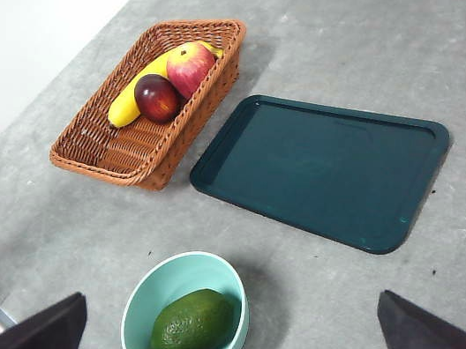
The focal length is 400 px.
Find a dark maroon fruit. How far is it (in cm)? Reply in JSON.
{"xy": [156, 97], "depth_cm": 54.1}
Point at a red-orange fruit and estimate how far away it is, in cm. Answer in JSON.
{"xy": [191, 70], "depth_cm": 53.0}
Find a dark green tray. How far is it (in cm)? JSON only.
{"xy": [326, 170], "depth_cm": 44.1}
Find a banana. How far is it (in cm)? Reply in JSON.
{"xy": [124, 107], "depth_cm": 57.9}
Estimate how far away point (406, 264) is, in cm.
35.8
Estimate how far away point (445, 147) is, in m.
0.400
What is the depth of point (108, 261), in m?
0.488
